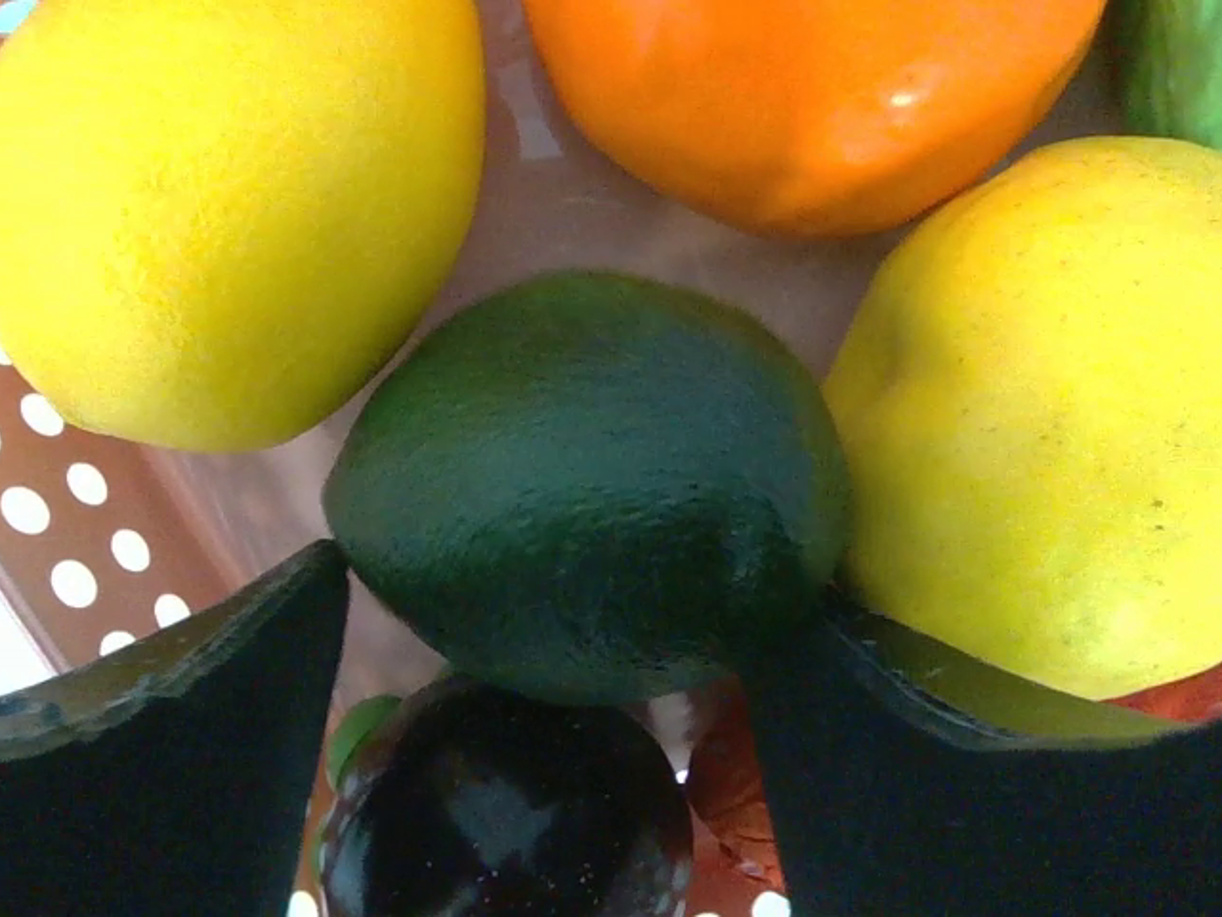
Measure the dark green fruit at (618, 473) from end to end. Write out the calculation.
Actual span ≈ 5.8 cm
Opposite edges: (444, 655), (760, 327)
Apparent span = sqrt((760 - 444)^2 + (655 - 327)^2) = 455 px
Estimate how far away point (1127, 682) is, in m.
0.10
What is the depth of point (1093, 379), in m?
0.09
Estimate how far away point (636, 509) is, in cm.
9.1
